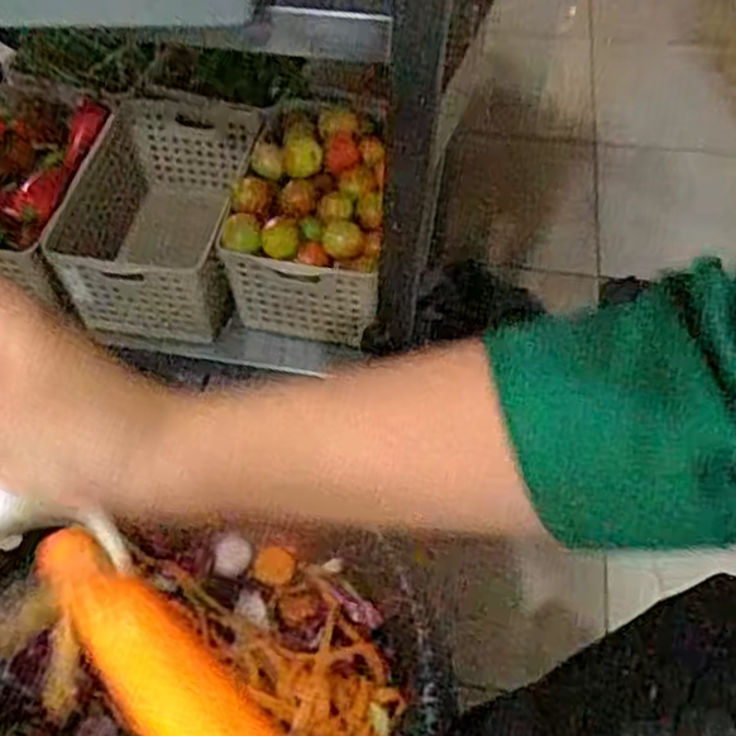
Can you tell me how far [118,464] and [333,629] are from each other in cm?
57.4

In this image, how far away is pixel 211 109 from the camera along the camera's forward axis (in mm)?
1000

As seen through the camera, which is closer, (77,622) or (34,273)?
(77,622)

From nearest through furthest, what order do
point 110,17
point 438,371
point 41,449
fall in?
1. point 41,449
2. point 438,371
3. point 110,17

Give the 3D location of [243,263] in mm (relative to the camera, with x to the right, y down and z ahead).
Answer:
(-131, -109, 883)

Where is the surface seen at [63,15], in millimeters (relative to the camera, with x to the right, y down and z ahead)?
(-199, -231, 539)

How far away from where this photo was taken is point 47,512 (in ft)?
0.963

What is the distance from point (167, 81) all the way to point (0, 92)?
211 millimetres

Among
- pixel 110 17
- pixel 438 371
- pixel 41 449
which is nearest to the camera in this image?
pixel 41 449

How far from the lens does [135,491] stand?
0.300 meters

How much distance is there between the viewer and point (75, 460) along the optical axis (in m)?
0.290

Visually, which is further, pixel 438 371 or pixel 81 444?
pixel 438 371

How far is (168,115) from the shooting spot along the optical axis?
1.015 meters

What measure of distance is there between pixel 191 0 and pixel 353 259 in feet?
1.256

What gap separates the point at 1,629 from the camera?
294 millimetres

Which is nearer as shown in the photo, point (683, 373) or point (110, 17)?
point (683, 373)

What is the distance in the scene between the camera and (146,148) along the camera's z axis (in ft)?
3.448

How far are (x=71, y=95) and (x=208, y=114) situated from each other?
175 millimetres

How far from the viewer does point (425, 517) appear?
1.053 feet

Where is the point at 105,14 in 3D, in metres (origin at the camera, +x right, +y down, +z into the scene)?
(-0.173, -0.233, 0.542)

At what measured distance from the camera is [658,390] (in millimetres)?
295

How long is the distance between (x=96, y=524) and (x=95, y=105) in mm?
834
